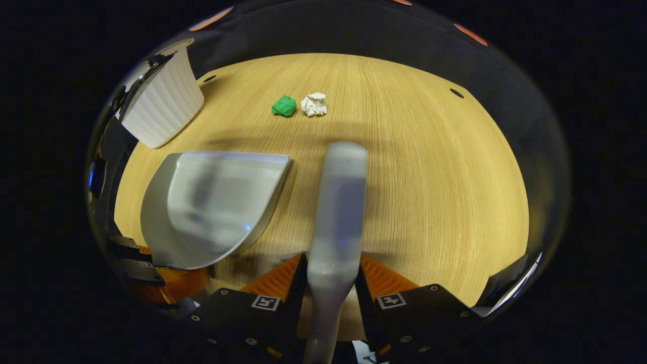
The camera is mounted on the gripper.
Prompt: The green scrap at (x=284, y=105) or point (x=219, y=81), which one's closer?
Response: the green scrap at (x=284, y=105)

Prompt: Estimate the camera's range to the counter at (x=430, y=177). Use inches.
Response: about 6.8 in

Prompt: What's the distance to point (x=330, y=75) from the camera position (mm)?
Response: about 253 mm

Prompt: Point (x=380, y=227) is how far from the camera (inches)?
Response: about 6.1 in

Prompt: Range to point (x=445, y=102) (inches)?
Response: about 9.3 in

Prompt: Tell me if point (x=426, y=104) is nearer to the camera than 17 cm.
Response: nope

